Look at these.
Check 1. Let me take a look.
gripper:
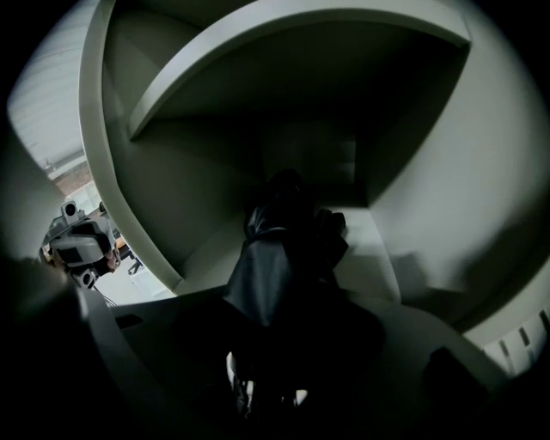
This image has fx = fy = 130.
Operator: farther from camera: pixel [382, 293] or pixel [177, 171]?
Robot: pixel [177, 171]
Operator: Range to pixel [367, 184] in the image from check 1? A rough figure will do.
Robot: ~233 millimetres
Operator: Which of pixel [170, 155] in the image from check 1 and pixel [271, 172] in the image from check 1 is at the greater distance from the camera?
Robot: pixel [271, 172] in the image from check 1
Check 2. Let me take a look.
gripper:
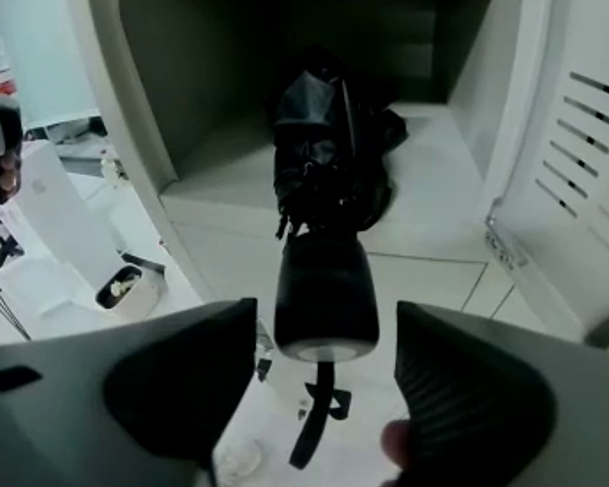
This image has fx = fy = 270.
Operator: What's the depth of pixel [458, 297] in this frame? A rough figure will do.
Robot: ~200 millimetres
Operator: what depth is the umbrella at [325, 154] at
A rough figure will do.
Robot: ~112 millimetres
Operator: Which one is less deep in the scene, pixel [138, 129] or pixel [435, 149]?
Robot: pixel [138, 129]
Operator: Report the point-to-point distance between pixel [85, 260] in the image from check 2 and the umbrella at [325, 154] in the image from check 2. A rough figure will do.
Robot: ~1450 millimetres
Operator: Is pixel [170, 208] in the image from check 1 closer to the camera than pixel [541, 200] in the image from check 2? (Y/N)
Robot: N
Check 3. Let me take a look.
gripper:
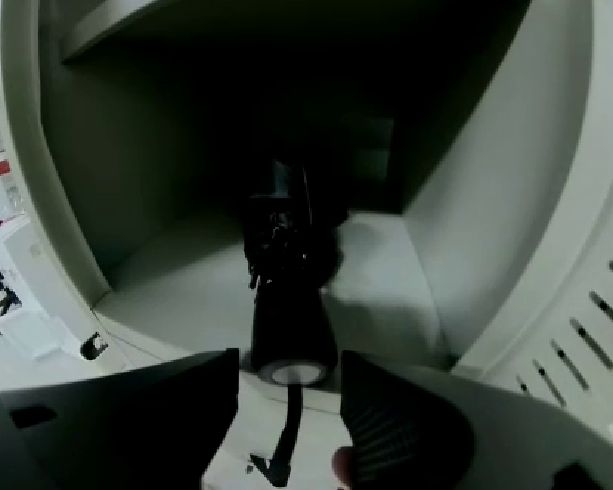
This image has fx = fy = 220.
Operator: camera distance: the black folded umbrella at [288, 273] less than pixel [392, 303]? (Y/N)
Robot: Y
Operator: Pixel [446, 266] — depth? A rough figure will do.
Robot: ~151 millimetres
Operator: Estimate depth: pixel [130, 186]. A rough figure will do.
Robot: ~182 millimetres
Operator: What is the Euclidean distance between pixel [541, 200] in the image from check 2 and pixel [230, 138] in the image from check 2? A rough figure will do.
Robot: ~284 millimetres
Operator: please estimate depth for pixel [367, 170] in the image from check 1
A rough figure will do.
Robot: ~227 millimetres
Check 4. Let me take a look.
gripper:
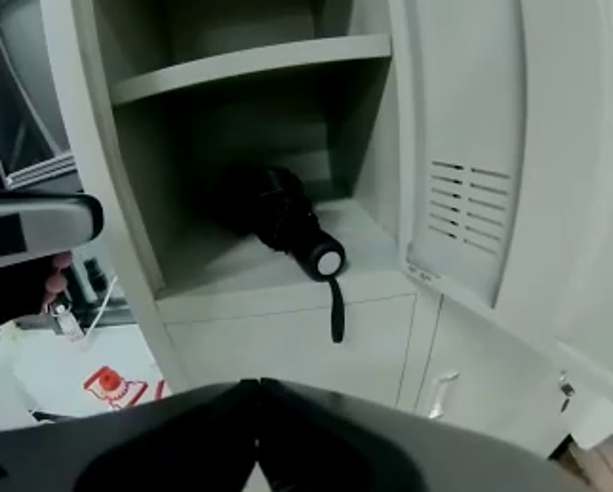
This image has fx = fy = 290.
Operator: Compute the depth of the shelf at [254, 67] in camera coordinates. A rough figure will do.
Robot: ~230 millimetres
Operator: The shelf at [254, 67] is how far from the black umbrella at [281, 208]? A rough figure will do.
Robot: ~143 millimetres
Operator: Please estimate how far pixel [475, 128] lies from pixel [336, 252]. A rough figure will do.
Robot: ~146 millimetres
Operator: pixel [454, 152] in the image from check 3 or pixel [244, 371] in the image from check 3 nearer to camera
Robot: pixel [244, 371] in the image from check 3
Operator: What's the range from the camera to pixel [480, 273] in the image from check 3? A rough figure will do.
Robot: ~107 millimetres
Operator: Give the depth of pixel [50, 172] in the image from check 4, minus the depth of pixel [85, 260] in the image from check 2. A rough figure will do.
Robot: -329 millimetres
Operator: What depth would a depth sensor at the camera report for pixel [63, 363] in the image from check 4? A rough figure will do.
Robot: ~894 millimetres
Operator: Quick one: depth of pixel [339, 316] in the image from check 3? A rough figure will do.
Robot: ~150 millimetres
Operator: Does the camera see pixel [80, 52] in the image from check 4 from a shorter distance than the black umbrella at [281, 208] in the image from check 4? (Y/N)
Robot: Y
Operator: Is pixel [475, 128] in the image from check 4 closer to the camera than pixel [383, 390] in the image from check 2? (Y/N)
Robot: Y
